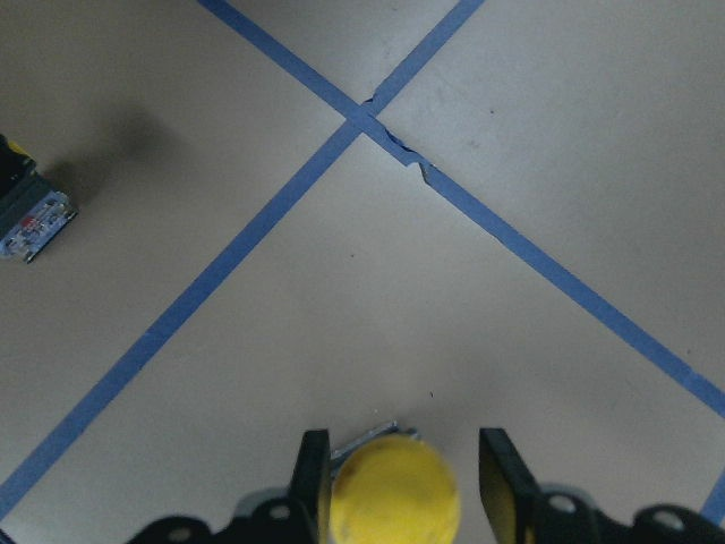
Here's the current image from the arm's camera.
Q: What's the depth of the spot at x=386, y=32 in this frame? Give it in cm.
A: 28.4 cm
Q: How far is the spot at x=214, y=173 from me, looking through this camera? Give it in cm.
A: 25.8 cm
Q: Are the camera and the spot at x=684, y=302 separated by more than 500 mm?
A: no
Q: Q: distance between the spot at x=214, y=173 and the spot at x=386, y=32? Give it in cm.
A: 12.1 cm
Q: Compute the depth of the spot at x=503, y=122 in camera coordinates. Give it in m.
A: 0.275 m
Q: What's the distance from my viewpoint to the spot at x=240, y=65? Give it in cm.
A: 27.3 cm
